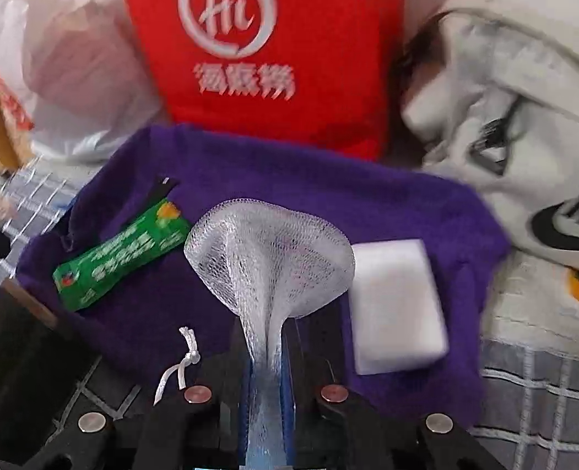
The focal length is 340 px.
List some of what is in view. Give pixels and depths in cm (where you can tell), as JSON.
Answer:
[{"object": "towel", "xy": [256, 175], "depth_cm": 30.0}, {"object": "white sponge block", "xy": [396, 307], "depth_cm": 18.5}, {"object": "white mesh pouch", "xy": [270, 247]}]

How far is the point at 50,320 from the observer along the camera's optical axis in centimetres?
17.3

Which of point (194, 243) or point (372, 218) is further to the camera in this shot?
point (372, 218)

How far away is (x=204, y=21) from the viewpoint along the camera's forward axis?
0.225 meters

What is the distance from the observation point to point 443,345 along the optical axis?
0.166m

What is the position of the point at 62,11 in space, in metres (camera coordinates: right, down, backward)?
(-0.220, -0.228, -0.226)

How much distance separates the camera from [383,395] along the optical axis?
0.179m

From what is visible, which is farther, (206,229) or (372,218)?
(372,218)

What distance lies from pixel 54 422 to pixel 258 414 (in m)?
0.192

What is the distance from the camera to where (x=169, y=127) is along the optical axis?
31.7cm

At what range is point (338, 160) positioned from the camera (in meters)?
0.264

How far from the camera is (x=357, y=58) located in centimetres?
21.0

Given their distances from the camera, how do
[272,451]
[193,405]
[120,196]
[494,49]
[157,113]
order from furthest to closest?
1. [157,113]
2. [120,196]
3. [494,49]
4. [272,451]
5. [193,405]

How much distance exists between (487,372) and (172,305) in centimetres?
22.4

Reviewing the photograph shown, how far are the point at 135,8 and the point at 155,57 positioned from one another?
56 mm

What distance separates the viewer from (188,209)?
0.954 feet

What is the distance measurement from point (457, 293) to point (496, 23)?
7.05 inches

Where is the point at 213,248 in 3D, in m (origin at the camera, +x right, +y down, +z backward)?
(-0.032, 0.006, -0.139)
